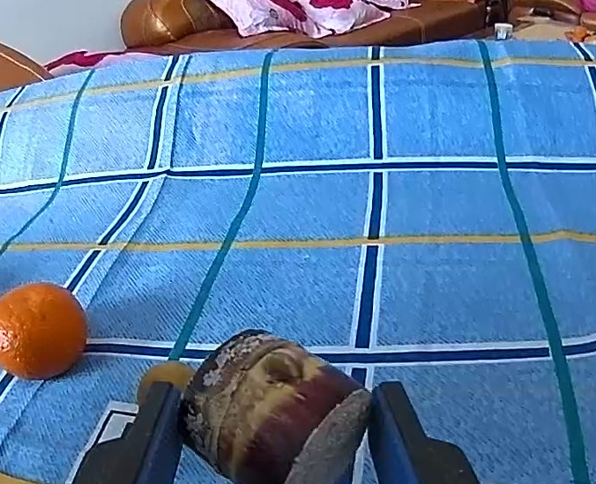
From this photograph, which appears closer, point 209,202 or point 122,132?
point 209,202

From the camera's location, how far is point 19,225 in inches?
13.58

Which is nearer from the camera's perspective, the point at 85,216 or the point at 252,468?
the point at 252,468

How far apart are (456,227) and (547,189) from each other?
7.3cm

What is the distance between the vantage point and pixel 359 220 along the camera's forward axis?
29.4 cm

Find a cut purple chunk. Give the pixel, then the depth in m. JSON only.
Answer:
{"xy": [265, 425], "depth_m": 0.099}

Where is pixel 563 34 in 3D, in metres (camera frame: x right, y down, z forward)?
(1.040, -0.807, 1.817)

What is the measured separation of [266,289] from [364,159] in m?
0.129

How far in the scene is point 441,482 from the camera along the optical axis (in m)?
0.079

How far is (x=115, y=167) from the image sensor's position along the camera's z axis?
1.228ft

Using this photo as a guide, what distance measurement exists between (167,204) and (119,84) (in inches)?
5.26

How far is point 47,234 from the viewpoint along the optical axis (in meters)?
0.326

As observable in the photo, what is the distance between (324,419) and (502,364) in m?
0.121

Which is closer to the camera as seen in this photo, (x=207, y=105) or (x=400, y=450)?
(x=400, y=450)

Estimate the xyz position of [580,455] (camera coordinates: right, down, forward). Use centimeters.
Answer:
(9.5, 7.0, 15.3)

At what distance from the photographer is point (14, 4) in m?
1.998

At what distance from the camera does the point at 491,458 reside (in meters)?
0.160

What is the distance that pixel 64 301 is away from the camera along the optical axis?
21.8cm
